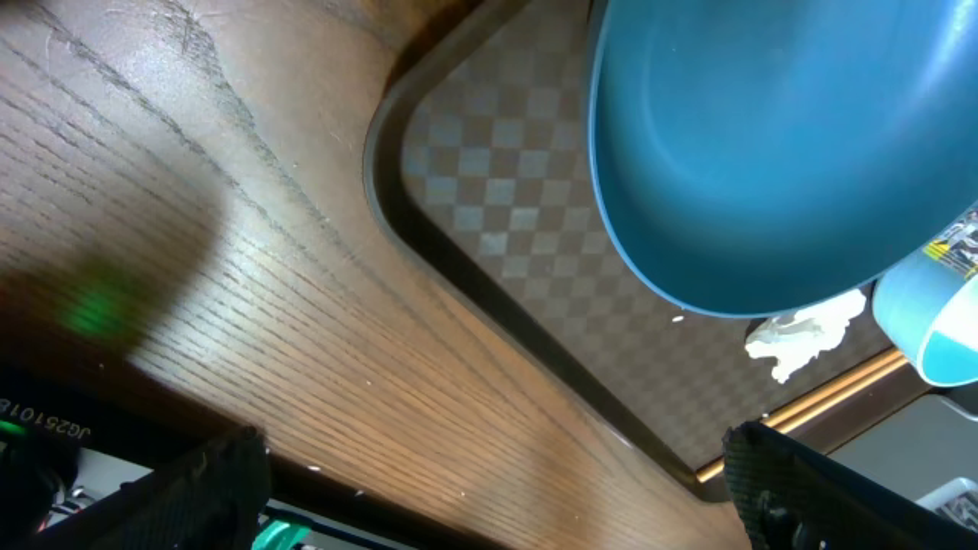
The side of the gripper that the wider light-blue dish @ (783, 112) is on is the right.
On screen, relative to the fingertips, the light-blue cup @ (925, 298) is higher.
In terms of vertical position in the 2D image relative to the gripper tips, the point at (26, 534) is further down.
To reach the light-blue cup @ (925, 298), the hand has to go right.
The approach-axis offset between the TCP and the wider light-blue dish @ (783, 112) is 16 cm.
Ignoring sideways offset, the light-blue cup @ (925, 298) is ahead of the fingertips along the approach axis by 15 cm.
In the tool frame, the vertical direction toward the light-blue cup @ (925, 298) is down.
